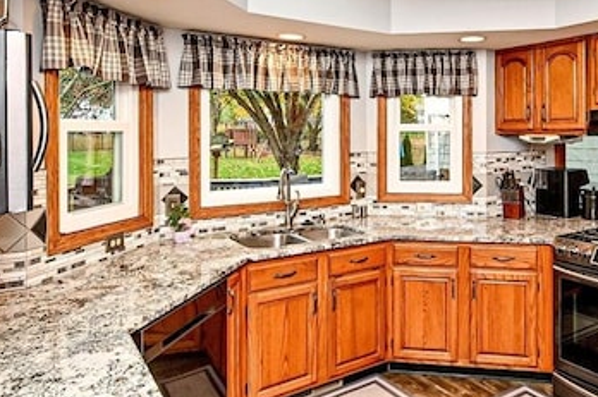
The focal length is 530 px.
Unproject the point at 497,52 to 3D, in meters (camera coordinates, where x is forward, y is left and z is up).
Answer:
(3.52, -1.41, 1.04)

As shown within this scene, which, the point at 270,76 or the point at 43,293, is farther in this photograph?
the point at 270,76

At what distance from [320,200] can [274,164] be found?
0.40 m

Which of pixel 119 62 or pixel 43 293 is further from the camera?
pixel 119 62

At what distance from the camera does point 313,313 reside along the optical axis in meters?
2.97

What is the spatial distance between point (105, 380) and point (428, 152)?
279cm

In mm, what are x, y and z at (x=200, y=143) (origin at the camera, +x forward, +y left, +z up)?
(3384, 585, 349)

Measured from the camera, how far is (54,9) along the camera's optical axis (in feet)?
8.05

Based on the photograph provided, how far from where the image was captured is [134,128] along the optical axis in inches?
123

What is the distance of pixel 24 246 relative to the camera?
2470 mm

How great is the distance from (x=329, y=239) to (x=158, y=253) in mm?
920

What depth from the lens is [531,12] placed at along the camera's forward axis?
2.79 meters

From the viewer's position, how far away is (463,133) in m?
3.63

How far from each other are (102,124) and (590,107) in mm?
2787

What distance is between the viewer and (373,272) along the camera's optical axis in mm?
3140

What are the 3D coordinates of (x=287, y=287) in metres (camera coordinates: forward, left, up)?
(2.88, 0.04, -0.46)

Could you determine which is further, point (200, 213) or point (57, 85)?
point (200, 213)

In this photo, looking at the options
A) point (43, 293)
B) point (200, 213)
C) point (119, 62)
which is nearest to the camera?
point (43, 293)

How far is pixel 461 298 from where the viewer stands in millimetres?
3069

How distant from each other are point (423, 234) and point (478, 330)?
64cm

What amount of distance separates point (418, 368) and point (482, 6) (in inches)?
86.6

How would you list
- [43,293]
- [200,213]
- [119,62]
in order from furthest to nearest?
[200,213] > [119,62] > [43,293]

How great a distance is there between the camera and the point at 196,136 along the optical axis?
3.36 m
